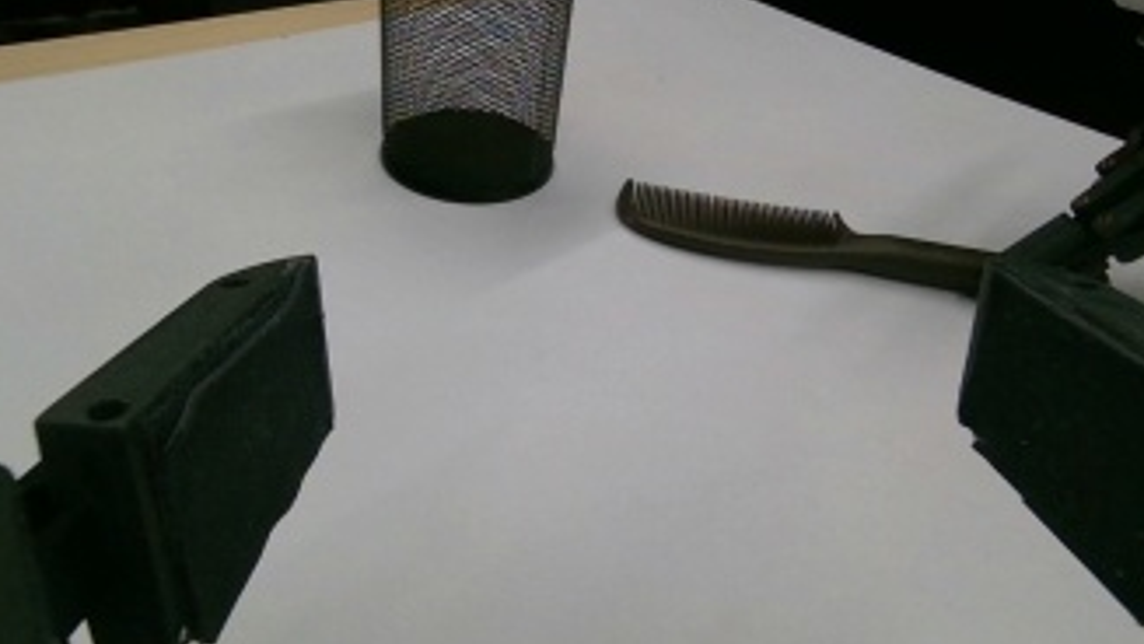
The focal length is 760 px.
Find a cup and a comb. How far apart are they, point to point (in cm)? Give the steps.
Cup: at (446, 36), depth ≈ 29.7 cm
Comb: at (750, 232), depth ≈ 34.5 cm
Gap across the image ≈ 14.8 cm
Depth gap = 34.5 - 29.7 = 4.8 cm
Total distance = √(gap across the image² + depth gap²) = √(14.8² + 4.8²) = 15.6 cm
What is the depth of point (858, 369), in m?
0.29
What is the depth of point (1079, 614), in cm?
22.0
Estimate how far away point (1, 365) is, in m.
0.23
